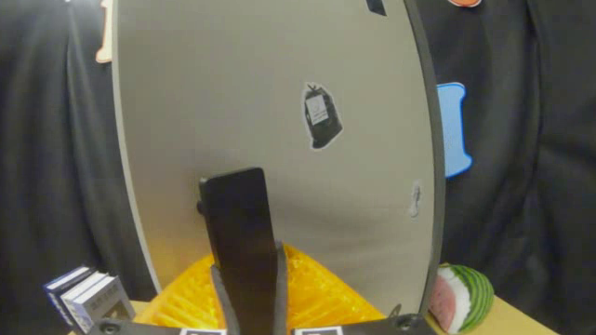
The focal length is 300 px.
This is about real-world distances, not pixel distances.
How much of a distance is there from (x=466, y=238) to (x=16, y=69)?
4.763ft

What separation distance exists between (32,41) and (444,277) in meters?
1.320

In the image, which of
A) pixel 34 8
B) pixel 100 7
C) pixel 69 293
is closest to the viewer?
pixel 69 293

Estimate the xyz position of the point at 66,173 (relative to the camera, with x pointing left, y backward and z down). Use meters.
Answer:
(0.700, -0.741, 0.051)

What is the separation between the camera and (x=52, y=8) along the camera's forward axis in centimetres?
61.8

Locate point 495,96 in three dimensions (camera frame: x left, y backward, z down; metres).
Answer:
(-0.551, -0.693, -0.195)

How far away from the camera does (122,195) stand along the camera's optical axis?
0.858 meters

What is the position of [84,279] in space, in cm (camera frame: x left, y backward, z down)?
(44.4, -50.2, 30.5)

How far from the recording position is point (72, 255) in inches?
28.51

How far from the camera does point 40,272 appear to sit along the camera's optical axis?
0.598m

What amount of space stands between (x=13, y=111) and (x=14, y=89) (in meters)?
0.072

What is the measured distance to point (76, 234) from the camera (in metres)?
0.755

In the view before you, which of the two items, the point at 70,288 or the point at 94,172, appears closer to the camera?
the point at 70,288

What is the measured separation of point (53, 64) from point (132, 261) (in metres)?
0.787

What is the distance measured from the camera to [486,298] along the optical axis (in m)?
0.479

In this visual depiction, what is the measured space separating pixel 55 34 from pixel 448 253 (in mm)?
1485

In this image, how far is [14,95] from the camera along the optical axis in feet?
1.797

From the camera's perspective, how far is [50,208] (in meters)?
0.675

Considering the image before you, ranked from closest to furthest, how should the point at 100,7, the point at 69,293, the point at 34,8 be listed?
the point at 69,293 < the point at 34,8 < the point at 100,7

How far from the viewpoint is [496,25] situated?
2.078 ft

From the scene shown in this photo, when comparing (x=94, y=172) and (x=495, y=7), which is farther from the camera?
(x=94, y=172)

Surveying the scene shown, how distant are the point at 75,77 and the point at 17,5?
36.3 cm
